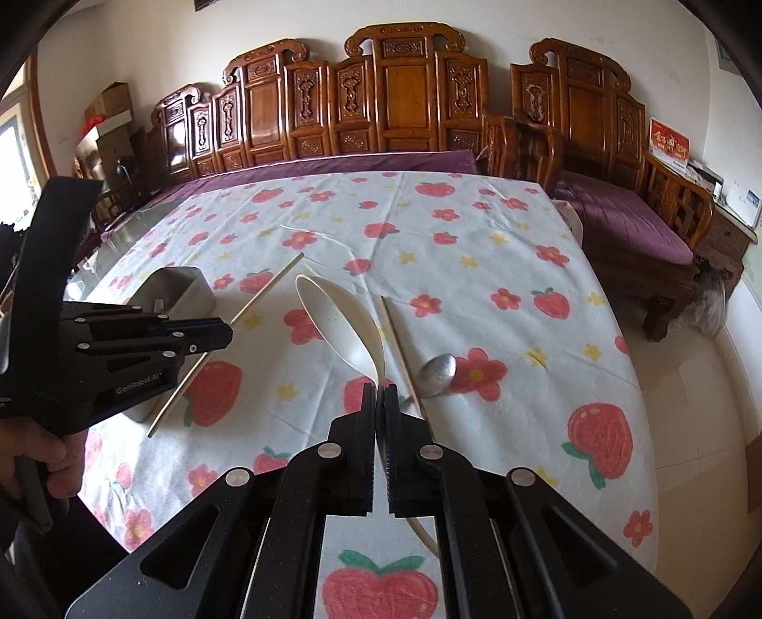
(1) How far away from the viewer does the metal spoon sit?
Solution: around 24.6 cm
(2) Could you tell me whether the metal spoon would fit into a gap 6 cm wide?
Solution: yes
